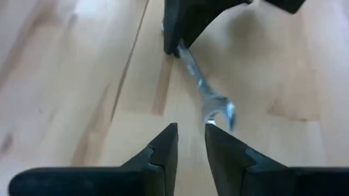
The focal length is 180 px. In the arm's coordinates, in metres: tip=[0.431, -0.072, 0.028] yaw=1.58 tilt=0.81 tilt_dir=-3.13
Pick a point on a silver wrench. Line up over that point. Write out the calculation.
Silver wrench: at (209, 91)
Where the gripper would land: (189, 143)
Error right in the picture ≈ 0.019 m
Error up in the picture ≈ 0.044 m
Picture right, in the arm's axes = (cos(yaw), sin(yaw)) = (cos(1.58), sin(1.58)) = (-0.009, 1.000)
Picture up, in the arm's axes = (-sin(yaw), cos(yaw)) = (-1.000, -0.009)
Move = error right × picture right + error up × picture up = 0.019 × (-0.009, 1.000) + 0.044 × (-1.000, -0.009) = (-0.044, 0.019) m
Target = tip + move = (0.431, -0.072) + (-0.044, 0.019) = (0.387, -0.053) m
Distance to move = √((-0.044)² + 0.019²) = 0.048 m
Already lined up (within 0.02 m)? 0.048 ≥ 0.02, so no
